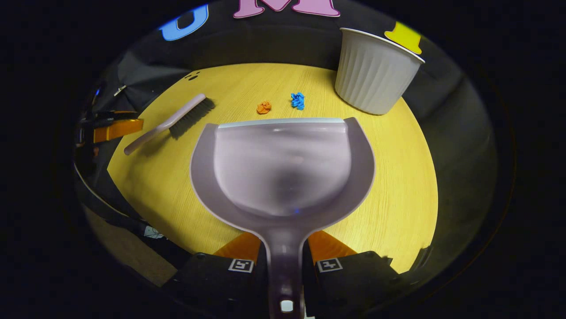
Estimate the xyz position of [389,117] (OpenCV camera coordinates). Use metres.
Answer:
(0.312, -0.153, 0.310)

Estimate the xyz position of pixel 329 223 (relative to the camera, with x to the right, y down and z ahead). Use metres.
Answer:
(0.042, 0.064, 0.115)

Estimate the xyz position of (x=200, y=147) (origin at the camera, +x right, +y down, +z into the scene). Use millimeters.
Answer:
(-110, -23, 161)

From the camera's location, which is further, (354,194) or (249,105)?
(249,105)

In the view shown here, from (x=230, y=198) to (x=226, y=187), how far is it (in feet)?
0.057

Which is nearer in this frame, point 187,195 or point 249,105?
point 187,195

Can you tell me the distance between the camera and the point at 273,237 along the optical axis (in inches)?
4.35

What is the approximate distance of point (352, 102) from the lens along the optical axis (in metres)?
0.310

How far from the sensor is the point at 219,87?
1.255ft

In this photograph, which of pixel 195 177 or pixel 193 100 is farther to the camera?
pixel 193 100

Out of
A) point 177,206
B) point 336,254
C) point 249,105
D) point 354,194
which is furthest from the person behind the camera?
point 249,105

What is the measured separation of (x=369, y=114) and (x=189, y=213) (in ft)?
1.622

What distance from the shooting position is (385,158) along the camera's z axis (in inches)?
9.81

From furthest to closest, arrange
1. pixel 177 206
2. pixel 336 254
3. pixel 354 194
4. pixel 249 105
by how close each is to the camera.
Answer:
pixel 249 105 > pixel 177 206 > pixel 354 194 > pixel 336 254

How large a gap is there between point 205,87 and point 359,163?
1.824 feet

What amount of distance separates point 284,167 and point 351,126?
0.115 m

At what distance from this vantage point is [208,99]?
29.7 cm

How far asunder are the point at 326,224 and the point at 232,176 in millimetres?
131

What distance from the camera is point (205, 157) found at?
0.167 metres

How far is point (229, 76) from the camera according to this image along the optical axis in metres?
0.421

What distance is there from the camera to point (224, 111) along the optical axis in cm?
31.7

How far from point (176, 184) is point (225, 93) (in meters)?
0.328

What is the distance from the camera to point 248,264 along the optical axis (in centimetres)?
6.5
